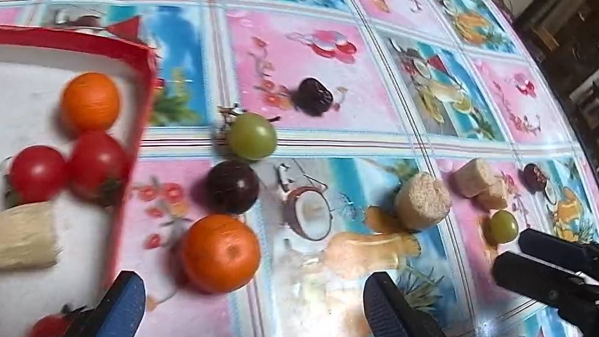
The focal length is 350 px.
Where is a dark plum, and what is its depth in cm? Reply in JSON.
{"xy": [233, 185], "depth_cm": 17.2}
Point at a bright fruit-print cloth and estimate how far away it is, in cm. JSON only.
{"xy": [315, 36], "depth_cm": 27.6}
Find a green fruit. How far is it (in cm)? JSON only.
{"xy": [252, 136], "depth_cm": 18.8}
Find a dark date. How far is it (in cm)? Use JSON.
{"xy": [312, 95], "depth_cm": 22.5}
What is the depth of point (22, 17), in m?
0.207
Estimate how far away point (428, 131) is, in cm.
25.8
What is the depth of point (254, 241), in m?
0.156
